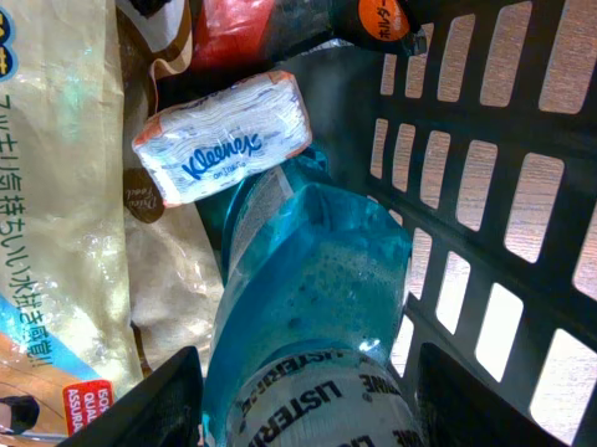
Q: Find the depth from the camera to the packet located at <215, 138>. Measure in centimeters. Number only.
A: 13.8
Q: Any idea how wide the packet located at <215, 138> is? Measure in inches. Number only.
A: 1.2
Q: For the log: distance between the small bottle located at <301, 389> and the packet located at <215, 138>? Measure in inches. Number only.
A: 3.7
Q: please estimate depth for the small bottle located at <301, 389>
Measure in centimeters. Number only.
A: 7.3
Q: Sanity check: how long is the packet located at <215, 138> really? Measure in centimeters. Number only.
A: 5.9
